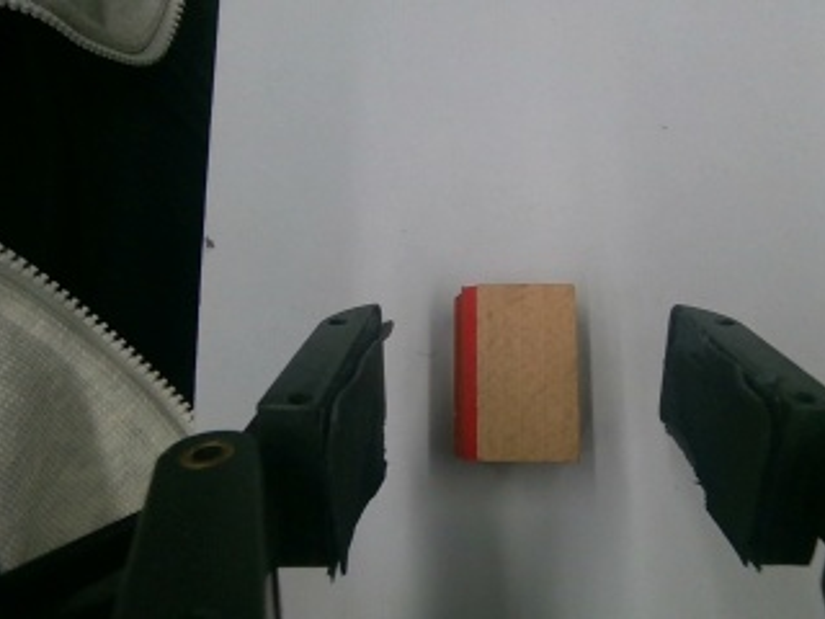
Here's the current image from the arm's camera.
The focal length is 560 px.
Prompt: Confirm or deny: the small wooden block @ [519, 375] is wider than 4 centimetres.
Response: no

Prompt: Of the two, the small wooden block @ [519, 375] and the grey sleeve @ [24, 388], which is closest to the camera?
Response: small wooden block

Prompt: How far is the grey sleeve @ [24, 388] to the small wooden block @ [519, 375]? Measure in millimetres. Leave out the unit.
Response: 131

